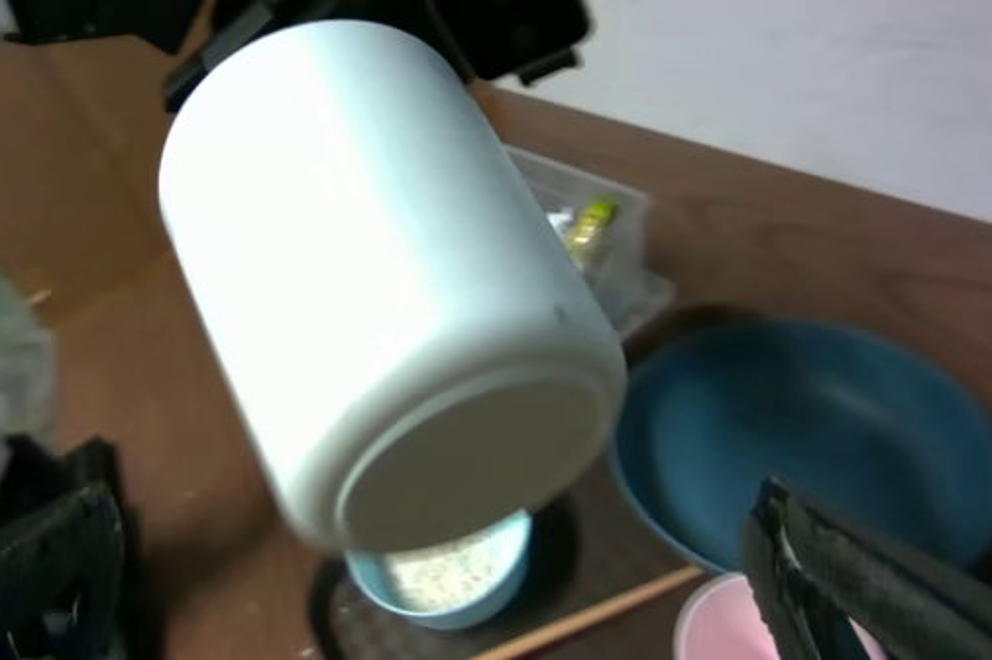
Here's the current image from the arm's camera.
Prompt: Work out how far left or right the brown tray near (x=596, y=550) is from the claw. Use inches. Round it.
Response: 4 in to the right

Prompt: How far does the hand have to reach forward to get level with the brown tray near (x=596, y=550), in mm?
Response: 235 mm

